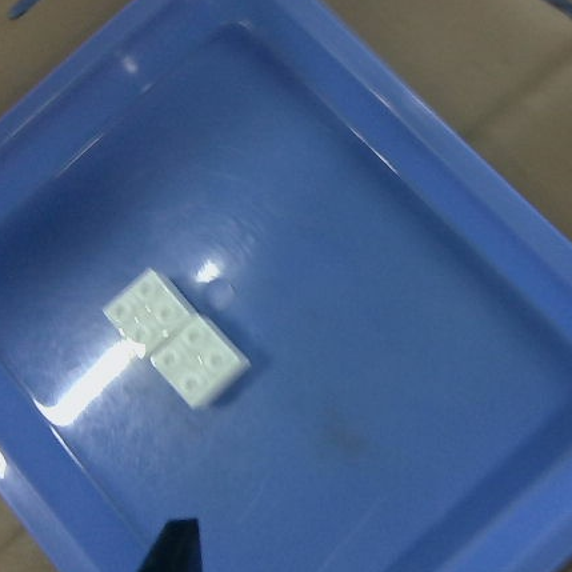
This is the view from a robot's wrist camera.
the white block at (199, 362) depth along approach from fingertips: 13.3 cm.
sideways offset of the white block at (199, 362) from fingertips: Left: 7.8 cm.
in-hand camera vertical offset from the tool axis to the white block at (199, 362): Up: 1.8 cm.
